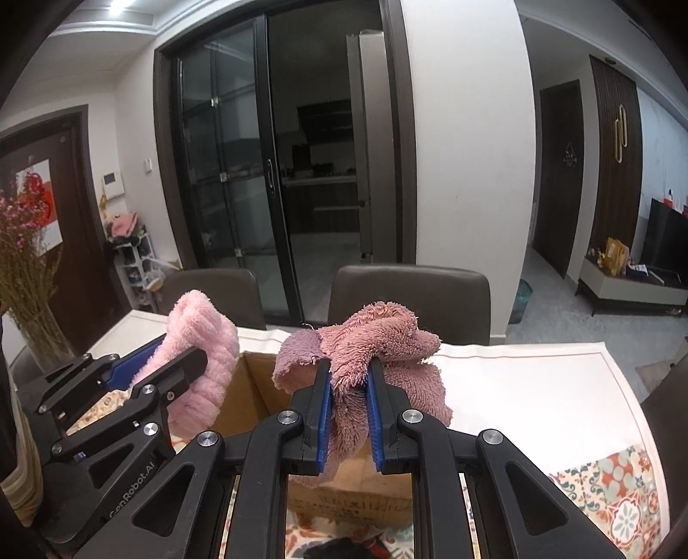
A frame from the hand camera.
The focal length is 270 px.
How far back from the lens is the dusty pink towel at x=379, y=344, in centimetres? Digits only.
12.4
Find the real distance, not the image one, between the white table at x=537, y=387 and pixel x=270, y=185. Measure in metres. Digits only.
1.471
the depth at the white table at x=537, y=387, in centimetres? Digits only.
38.0
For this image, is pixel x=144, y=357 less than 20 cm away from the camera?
yep
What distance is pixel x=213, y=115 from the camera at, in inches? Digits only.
46.3
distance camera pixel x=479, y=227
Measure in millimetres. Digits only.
1152
